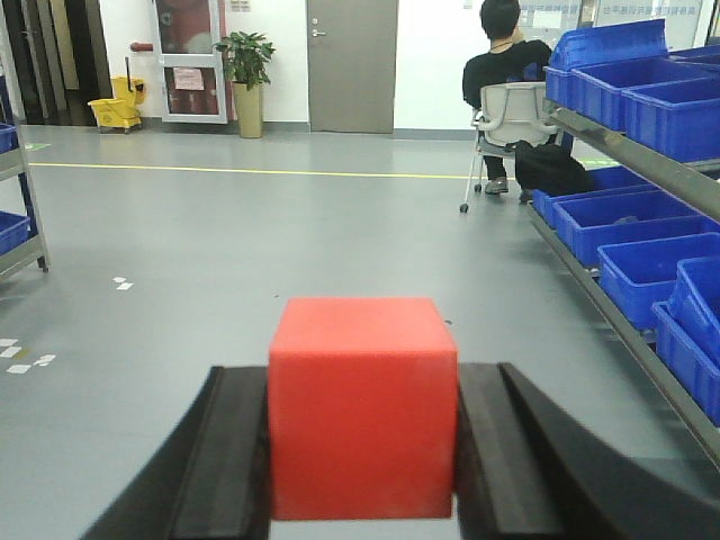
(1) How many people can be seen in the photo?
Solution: Just one person
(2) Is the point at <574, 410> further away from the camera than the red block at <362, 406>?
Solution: Yes.
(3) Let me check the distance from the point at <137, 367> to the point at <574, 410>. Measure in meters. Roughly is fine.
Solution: Approx. 1.4 m.
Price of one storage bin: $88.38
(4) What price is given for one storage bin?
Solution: One storage bin is priced at $88.38.
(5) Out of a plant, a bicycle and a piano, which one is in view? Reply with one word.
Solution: Plant
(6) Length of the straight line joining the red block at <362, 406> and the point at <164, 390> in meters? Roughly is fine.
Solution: Approx. 1.8 m.
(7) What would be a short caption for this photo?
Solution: Gripper holding a red block indoors
